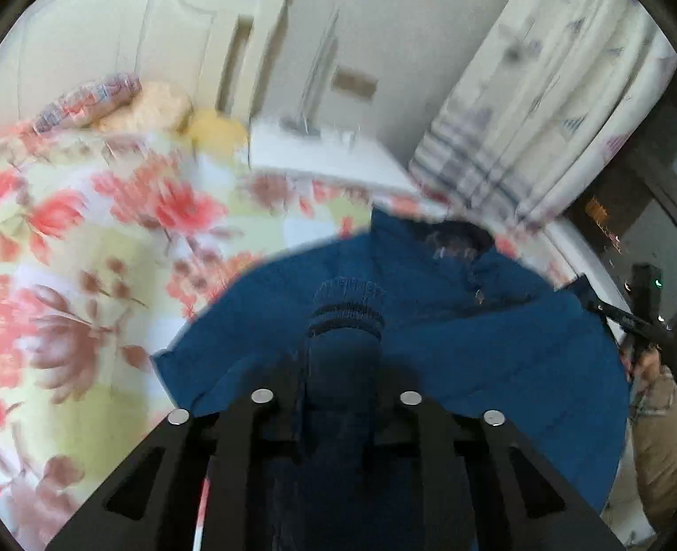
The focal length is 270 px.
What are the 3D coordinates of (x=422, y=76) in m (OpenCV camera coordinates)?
(0.335, -0.785, 0.837)

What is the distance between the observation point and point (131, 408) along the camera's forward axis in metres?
0.10

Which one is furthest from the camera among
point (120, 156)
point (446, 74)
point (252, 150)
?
point (446, 74)

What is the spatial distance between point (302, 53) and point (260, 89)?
197 mm

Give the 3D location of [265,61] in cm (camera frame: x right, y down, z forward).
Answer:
(-24.1, -71.1, 68.3)

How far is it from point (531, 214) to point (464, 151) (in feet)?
1.18

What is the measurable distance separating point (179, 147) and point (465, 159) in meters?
0.86

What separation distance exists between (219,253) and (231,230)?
0.03 metres

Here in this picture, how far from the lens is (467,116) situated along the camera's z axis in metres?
0.71

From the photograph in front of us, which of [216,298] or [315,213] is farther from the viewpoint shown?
[315,213]

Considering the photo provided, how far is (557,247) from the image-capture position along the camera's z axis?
55.1 cm

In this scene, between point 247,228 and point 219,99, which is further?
point 219,99

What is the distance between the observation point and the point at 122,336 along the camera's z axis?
12.0 cm

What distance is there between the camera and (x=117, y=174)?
0.17 meters

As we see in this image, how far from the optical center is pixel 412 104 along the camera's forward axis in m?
0.93

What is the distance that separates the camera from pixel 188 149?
25.0 centimetres

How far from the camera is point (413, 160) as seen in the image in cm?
88.4

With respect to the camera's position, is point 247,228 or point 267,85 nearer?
point 247,228

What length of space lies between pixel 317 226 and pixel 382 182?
558 mm

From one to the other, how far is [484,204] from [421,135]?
1.668ft

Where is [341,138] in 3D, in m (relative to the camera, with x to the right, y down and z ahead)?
(0.012, -0.482, 0.879)

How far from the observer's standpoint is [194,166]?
0.823 ft

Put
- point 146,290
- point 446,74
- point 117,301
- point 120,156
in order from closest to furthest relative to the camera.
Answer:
point 117,301
point 146,290
point 120,156
point 446,74
